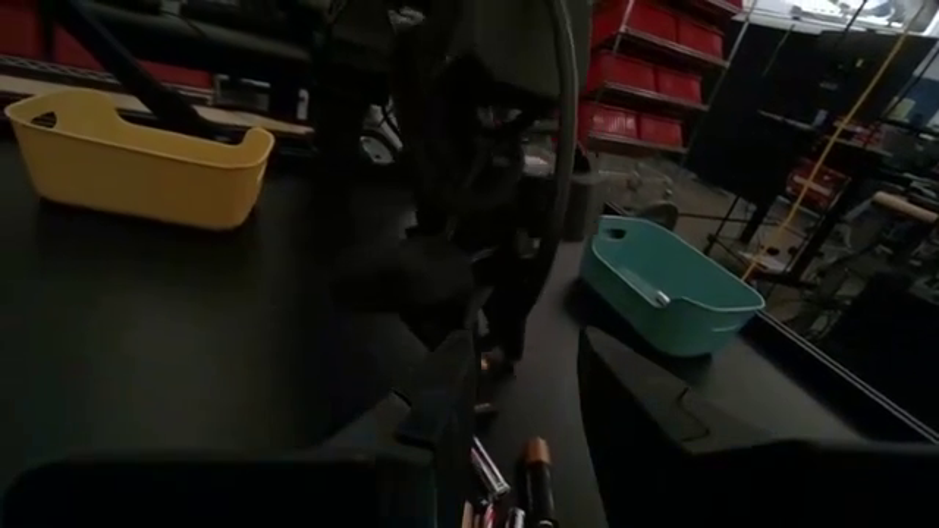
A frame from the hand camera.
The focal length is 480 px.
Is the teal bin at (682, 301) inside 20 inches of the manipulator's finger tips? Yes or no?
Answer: Yes.
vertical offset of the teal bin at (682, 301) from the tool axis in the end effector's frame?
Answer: Down by 3.8 inches.
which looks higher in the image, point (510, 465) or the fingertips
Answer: The fingertips.
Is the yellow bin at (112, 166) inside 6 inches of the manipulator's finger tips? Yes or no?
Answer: No.
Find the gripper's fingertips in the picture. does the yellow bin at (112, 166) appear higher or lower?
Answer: Higher.
